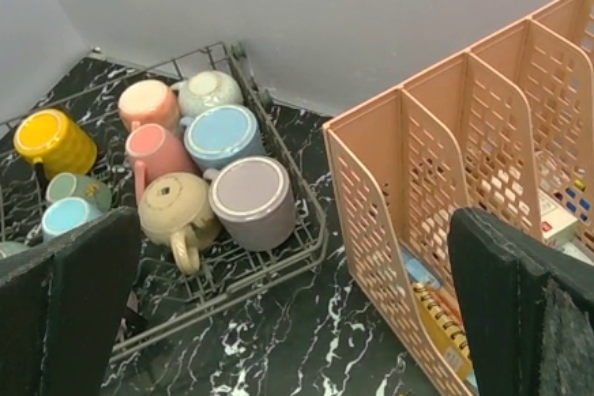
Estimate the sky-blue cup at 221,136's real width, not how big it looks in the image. 10.1 cm.
